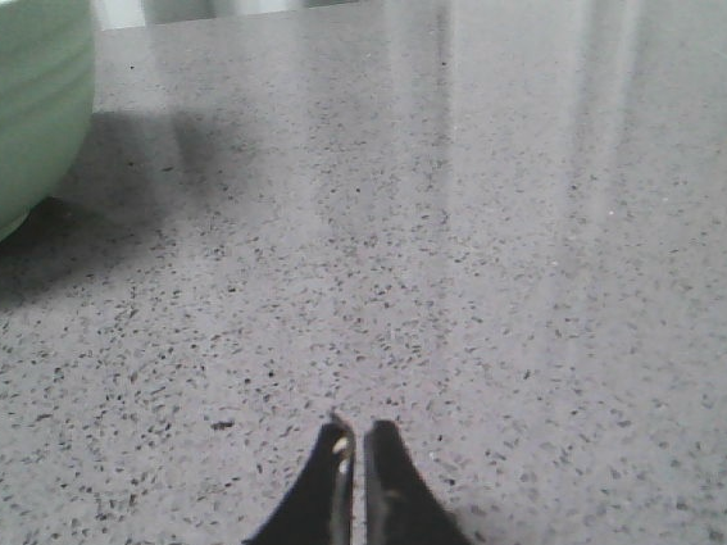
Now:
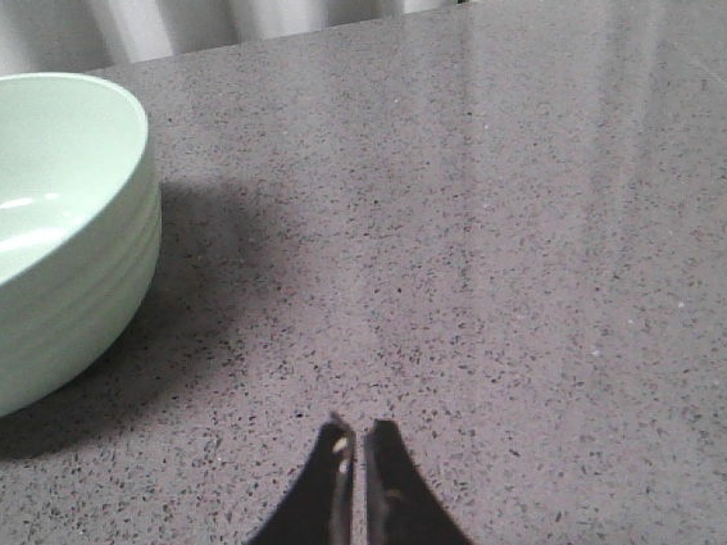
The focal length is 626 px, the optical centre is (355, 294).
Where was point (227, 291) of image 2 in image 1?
[167, 191]
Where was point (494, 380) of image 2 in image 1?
[457, 260]
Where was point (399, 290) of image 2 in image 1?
[358, 190]
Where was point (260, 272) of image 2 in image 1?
[207, 176]
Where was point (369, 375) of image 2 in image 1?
[318, 257]
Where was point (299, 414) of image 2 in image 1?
[232, 289]
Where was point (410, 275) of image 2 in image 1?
[372, 178]
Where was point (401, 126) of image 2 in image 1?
[373, 72]
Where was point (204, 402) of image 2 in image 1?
[123, 279]
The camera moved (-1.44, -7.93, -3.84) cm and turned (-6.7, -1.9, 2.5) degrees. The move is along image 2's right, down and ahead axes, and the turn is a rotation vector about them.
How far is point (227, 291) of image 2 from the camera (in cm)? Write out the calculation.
Match in image 1: (167, 191)
Lens distortion: small
Without the rotation = (167, 191) rotated by (6.7, 1.9, -2.5) degrees = (179, 123)
Parallax in y = 123 - 291 = -168 px
Pixels from centre = 123 - 294 = -171 px
Depth = (focal length · move down - pixels from centre · move ahead) / parallax = (626 · (-7.93) - (-171) · (-3.84)) / (-168) = (-4964.18 - 656.64) / (-168) = -5620.82 / (-168) = 33.5 cm
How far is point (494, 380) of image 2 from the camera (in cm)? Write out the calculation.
Match in image 1: (457, 260)
Lens distortion: small
Without the rotation = (457, 260) rotated by (6.7, 1.9, -2.5) degrees = (477, 180)
Parallax in y = 180 - 380 = -200 px
Pixels from centre = 180 - 294 = -114 px
Depth = (focal length · move down - pixels from centre · move ahead) / parallax = (626 · (-7.93) - (-114) · (-3.84)) / (-200) = (-4964.18 - 437.76) / (-200) = -5401.94 / (-200) = 27.0 cm
